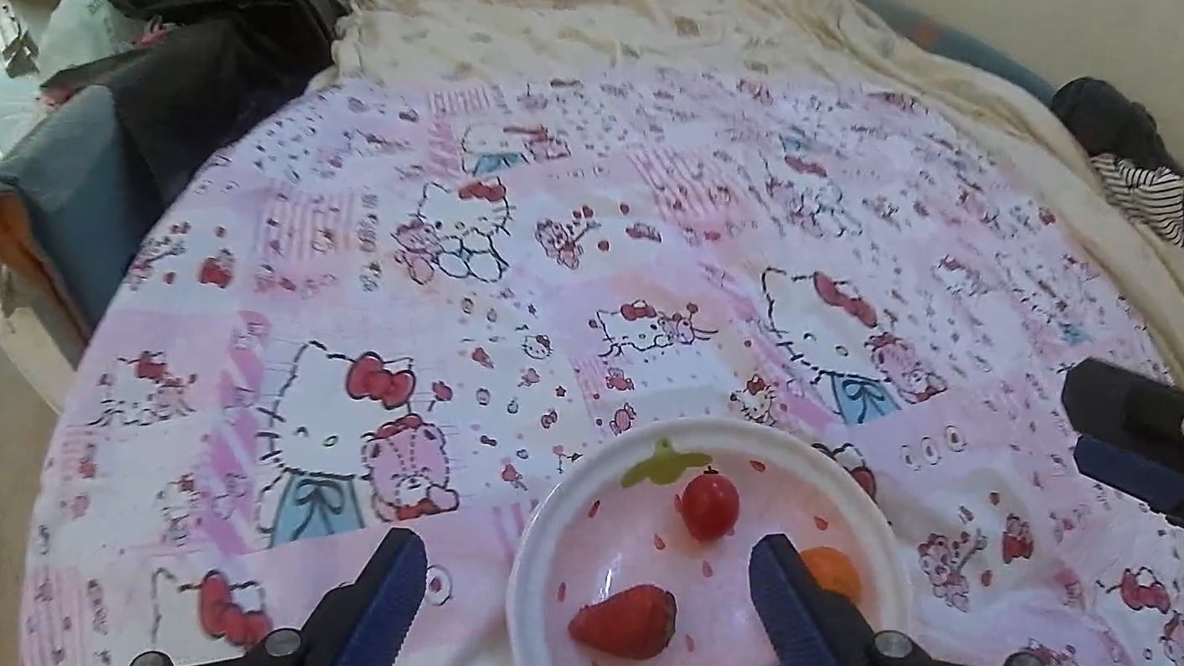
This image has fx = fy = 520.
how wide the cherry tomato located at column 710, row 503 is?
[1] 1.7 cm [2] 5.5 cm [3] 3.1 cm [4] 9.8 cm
[3] 3.1 cm
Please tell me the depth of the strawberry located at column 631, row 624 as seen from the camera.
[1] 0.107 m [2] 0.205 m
[2] 0.205 m
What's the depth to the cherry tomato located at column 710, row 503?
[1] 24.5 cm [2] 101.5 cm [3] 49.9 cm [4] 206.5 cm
[1] 24.5 cm
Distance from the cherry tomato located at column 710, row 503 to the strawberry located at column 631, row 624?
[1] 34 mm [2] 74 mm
[2] 74 mm
